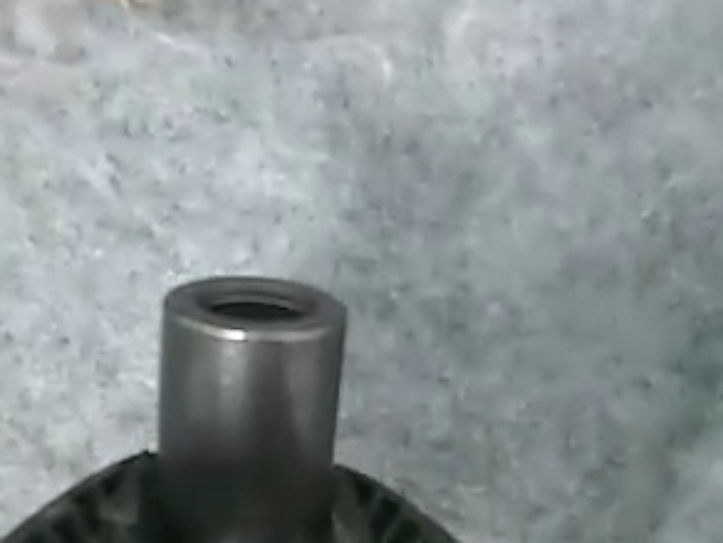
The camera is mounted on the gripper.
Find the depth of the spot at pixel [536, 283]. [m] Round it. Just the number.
0.15
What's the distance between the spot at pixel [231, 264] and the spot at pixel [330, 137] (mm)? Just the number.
22
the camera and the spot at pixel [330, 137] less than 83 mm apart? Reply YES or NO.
NO
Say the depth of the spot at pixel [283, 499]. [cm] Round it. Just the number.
12
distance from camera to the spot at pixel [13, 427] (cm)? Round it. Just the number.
15
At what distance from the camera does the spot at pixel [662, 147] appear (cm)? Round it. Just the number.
15
